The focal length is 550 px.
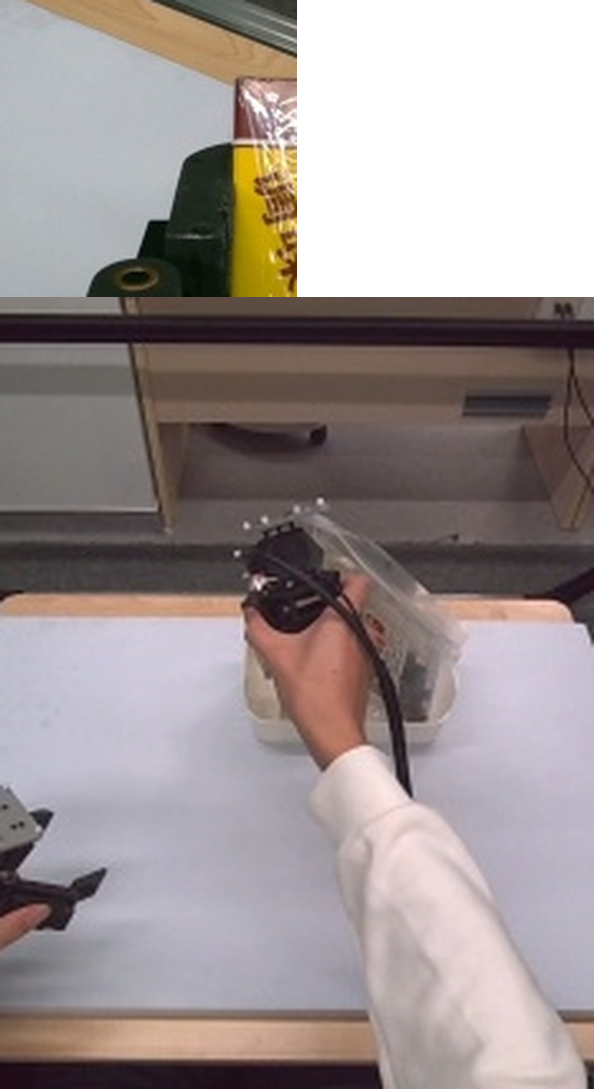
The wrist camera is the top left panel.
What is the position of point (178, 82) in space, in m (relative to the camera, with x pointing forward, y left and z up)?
(0.374, -0.022, 0.044)

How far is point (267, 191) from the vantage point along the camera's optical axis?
91 millimetres

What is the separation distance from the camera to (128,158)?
345mm

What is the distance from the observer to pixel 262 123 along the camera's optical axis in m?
0.095

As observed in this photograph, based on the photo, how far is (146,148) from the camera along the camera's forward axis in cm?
34.7

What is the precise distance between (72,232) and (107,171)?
0.043m

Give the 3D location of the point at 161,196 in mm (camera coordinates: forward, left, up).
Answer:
(328, -9, -28)

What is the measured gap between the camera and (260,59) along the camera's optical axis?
16.00 inches

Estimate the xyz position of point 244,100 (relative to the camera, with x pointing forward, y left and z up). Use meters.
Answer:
(0.098, -0.017, 0.009)

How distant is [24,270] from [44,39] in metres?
0.171

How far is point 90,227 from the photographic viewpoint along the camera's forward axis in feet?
1.054

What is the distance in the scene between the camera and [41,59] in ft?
1.292

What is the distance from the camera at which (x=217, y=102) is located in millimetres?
363

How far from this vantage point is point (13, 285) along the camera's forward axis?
30.6 centimetres

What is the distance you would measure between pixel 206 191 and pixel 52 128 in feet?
0.926
